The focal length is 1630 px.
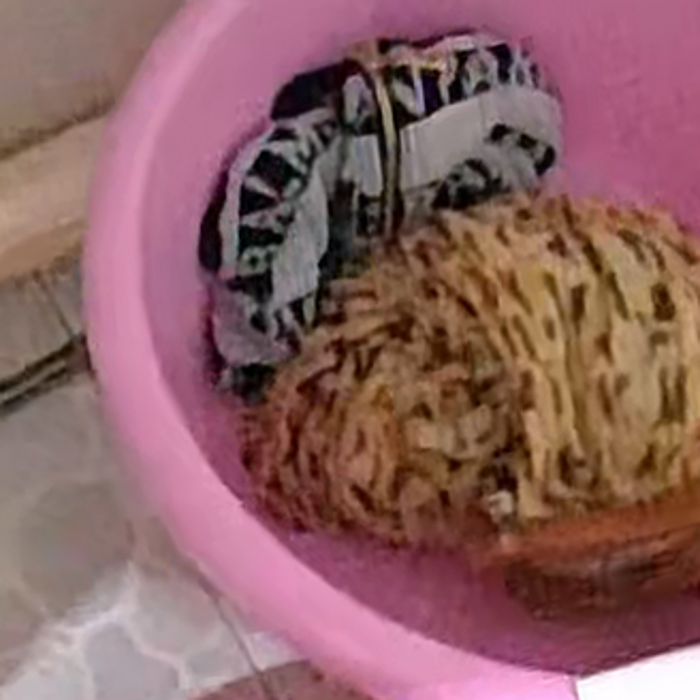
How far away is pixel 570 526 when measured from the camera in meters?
0.616

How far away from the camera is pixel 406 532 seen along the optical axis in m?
0.629

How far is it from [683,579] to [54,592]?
257 mm

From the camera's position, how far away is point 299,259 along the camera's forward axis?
2.181 feet

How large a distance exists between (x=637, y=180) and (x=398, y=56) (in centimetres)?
11.5

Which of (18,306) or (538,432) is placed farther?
(18,306)

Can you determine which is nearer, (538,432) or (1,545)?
(538,432)

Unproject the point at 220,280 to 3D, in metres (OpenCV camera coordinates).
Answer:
(-0.053, -0.028, 0.674)

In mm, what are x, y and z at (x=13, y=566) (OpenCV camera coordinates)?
(-142, 91, 680)

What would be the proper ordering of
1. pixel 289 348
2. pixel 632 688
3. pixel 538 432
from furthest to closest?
pixel 289 348 → pixel 538 432 → pixel 632 688

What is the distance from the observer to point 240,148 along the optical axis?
0.663 meters

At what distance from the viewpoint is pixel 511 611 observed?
631 mm

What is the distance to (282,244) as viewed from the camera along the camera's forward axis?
0.664 m

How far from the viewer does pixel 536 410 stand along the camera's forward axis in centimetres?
60.9

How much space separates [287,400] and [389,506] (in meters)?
0.067

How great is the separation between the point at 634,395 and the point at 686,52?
145 millimetres

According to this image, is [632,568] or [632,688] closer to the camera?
[632,688]

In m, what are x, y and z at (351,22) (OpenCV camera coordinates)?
(0.000, -0.129, 0.665)

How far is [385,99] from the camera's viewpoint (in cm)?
65.8

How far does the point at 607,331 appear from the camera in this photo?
0.613m

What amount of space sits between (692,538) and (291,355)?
0.176 m

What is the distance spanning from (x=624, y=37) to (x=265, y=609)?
283 millimetres

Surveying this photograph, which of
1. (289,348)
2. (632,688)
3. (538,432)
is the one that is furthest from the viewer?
(289,348)
